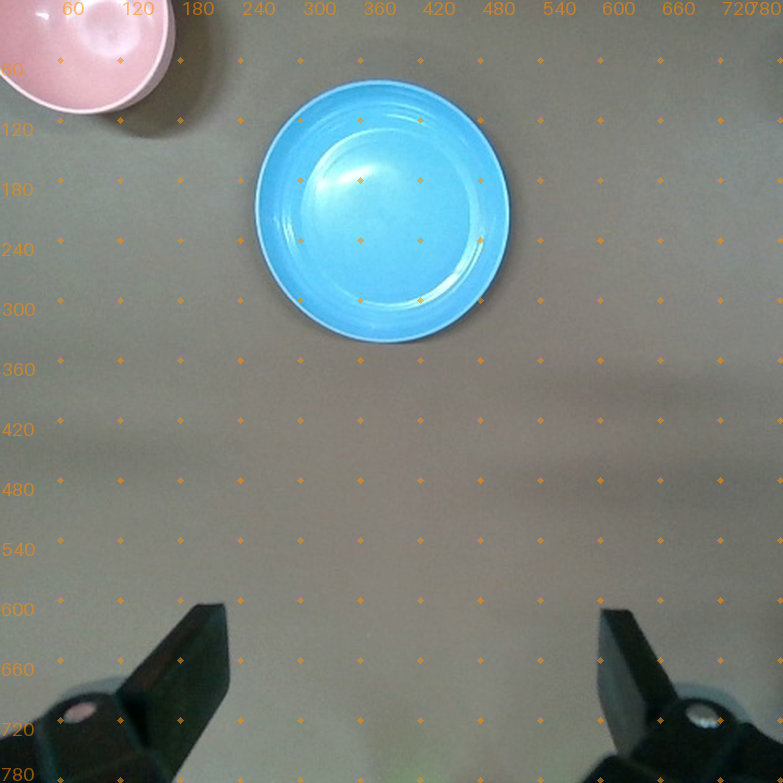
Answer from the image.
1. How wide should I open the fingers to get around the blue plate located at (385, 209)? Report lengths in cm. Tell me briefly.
Around 20.3 cm across.
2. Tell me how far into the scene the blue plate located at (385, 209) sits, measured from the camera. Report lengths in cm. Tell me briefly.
About 51.4 cm from the camera.
